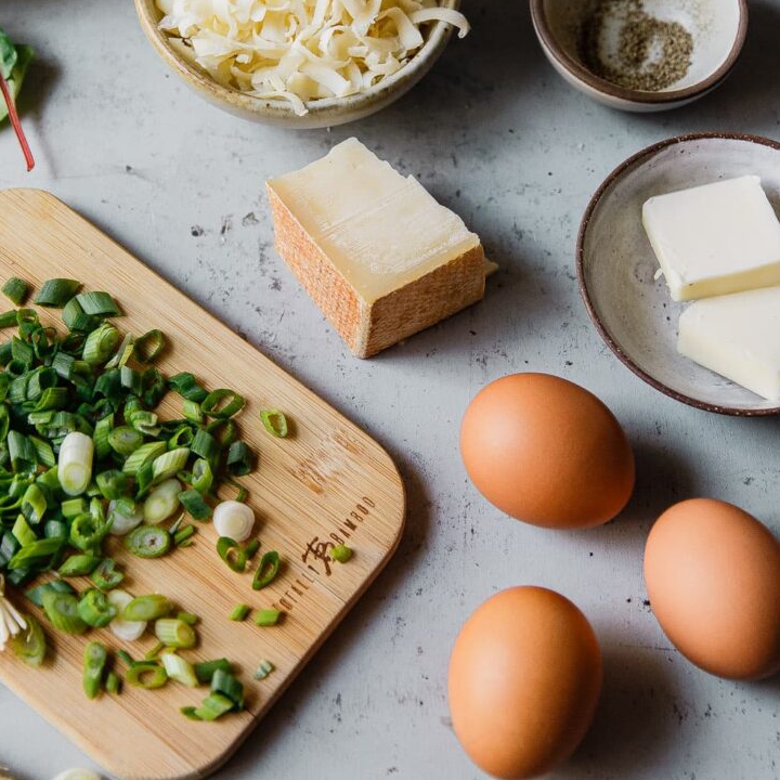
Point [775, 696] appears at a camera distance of 0.546 m.
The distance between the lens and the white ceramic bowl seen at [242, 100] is 0.594 m.
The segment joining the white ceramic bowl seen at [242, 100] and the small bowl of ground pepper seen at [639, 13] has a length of 0.153 m.
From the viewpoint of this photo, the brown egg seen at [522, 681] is 0.510 m away.
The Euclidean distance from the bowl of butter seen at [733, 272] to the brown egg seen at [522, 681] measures 0.151 m.
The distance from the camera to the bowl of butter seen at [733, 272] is 0.576 m.
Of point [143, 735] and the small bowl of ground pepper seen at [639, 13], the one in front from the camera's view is point [143, 735].
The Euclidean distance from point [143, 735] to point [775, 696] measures 0.192 m.
